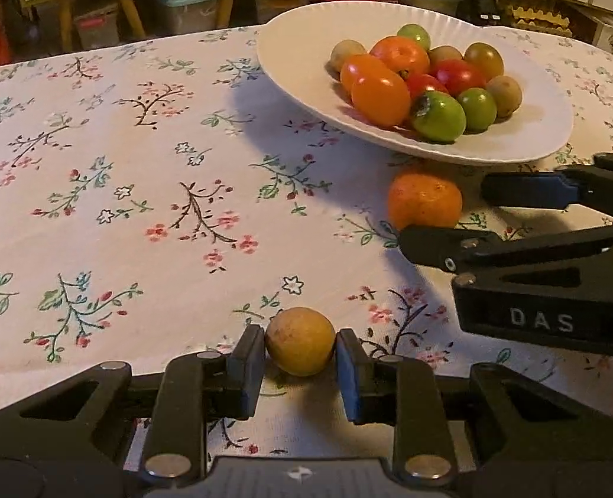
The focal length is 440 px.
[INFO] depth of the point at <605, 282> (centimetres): 10.1
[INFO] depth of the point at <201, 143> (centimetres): 24.9
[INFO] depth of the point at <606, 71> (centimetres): 38.8
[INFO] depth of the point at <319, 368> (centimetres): 15.2
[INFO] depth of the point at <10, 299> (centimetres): 17.5
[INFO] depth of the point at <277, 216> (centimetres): 21.9
